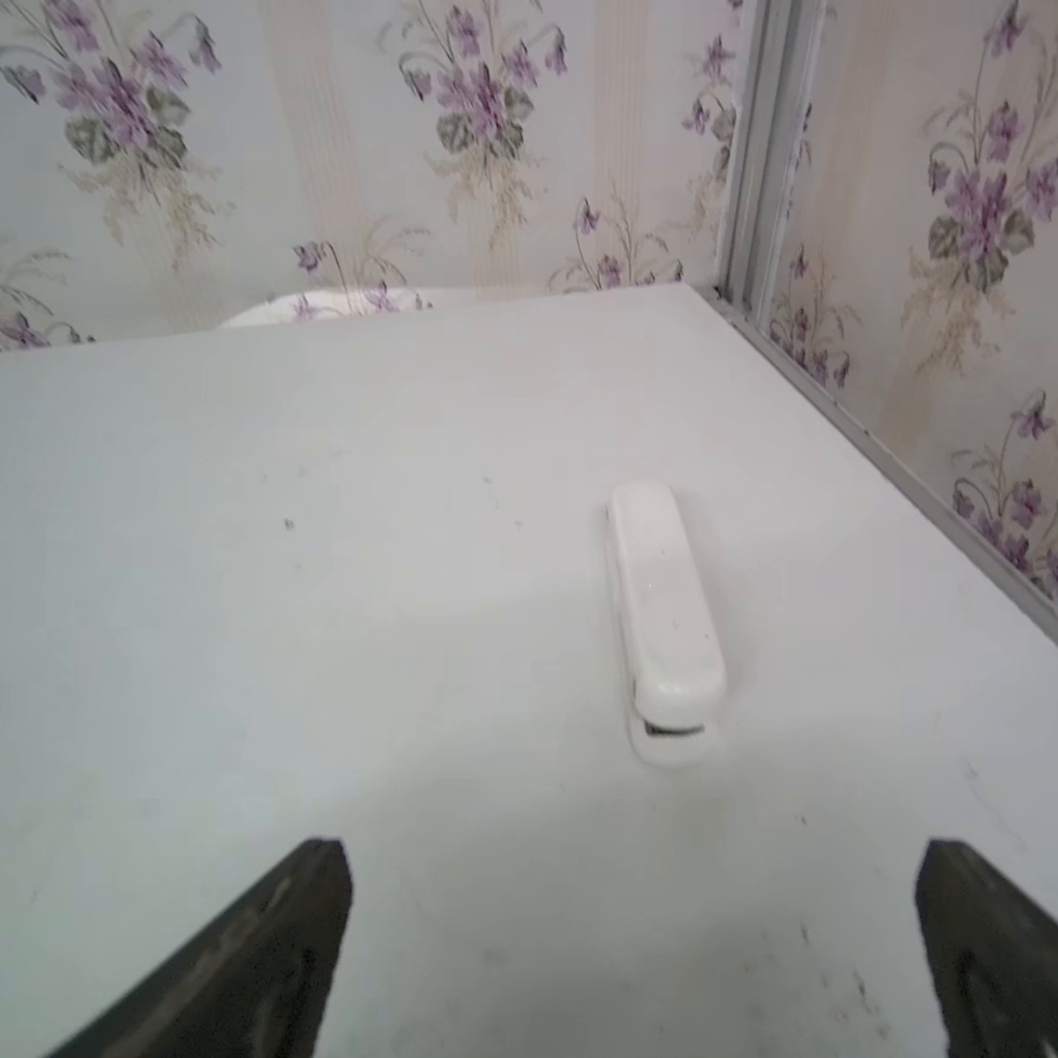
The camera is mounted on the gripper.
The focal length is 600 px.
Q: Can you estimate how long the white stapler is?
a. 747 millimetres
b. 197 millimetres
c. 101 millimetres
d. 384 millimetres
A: c. 101 millimetres
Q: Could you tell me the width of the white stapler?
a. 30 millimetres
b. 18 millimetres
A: a. 30 millimetres
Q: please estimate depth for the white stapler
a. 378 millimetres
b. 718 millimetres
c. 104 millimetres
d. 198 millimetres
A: d. 198 millimetres
